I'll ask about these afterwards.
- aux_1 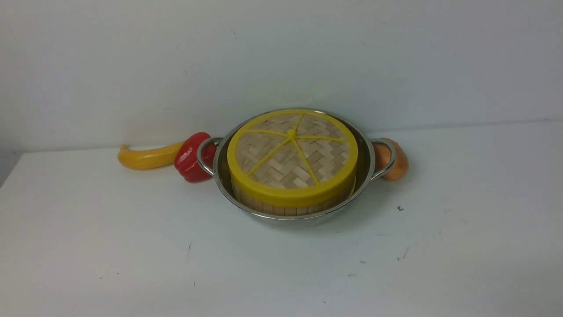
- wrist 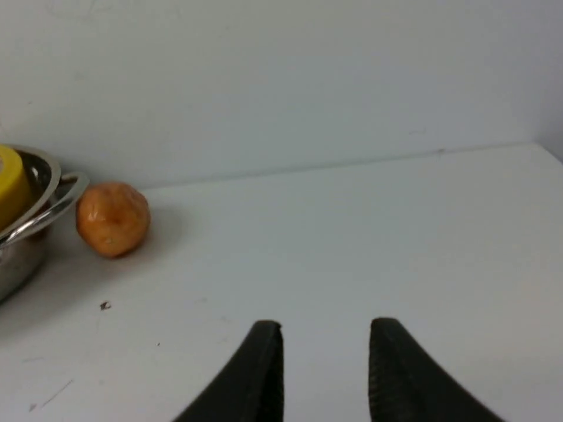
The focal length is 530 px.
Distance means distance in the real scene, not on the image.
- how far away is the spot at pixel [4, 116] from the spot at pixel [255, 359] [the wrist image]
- 595 mm.
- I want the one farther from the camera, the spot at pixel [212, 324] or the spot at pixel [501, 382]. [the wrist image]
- The spot at pixel [212, 324].
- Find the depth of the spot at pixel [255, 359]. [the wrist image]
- 95 mm.
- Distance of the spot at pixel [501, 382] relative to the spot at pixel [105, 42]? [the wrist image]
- 475 mm.
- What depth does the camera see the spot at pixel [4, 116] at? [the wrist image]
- 596 mm.
